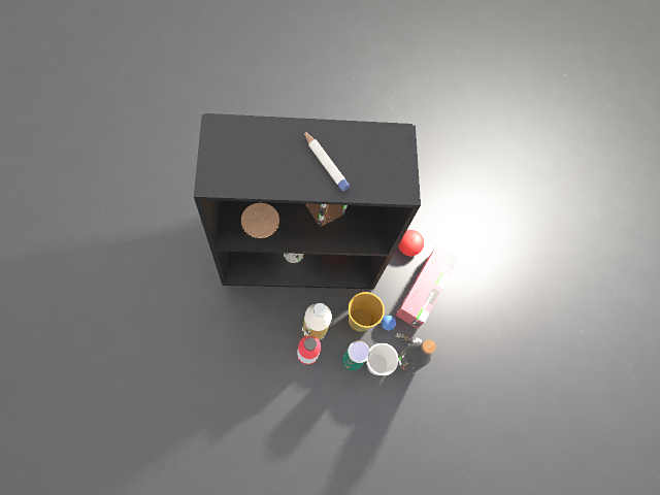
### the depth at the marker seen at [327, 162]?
~1.00 m.

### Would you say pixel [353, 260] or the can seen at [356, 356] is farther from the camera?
Pixel [353, 260].

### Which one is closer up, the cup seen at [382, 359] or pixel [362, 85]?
The cup seen at [382, 359].

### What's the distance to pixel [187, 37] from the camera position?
~1.75 m.

